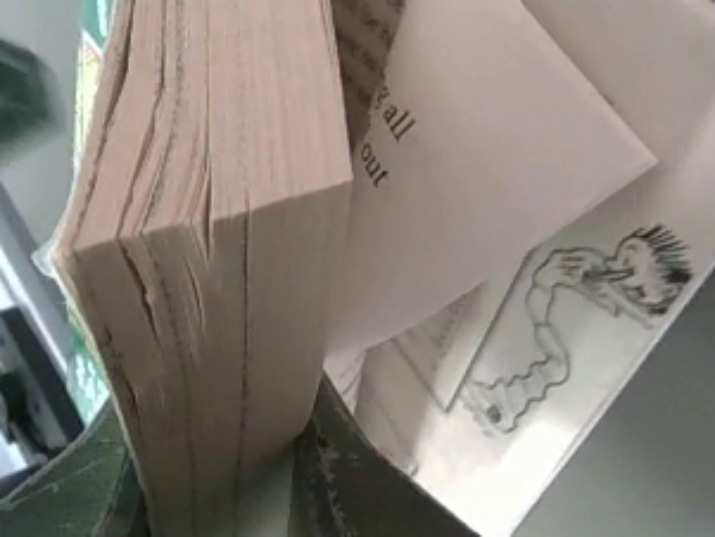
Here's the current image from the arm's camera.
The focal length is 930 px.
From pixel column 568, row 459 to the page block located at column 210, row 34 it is 0.091 m.
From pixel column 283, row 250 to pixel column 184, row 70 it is 0.021 m.
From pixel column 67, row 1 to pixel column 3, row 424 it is 0.220 m.
